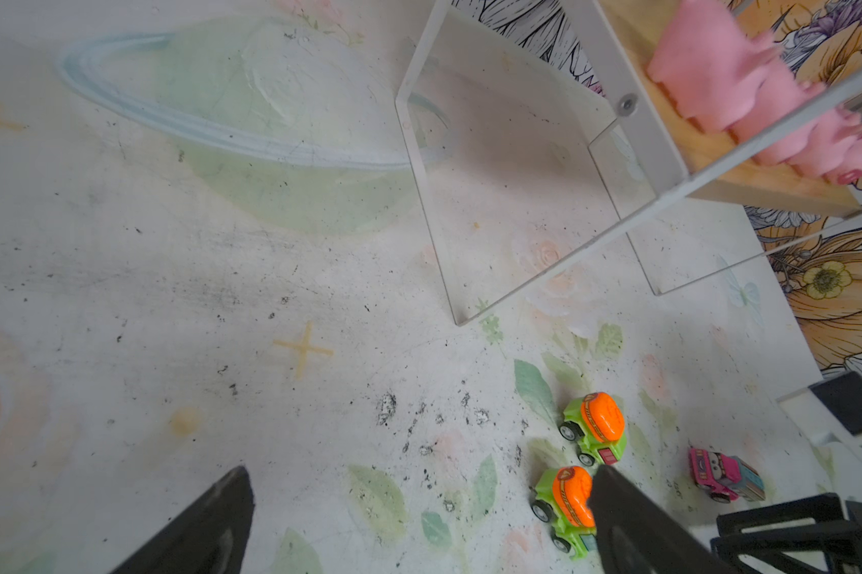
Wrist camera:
gripper tip distance to the pink pig @ x=711, y=66: 17.1 centimetres
the faint yellow cross @ x=301, y=345 distance along gripper axis: 10.5 centimetres
the faint yellow cross @ x=301, y=345 left/right of gripper: left
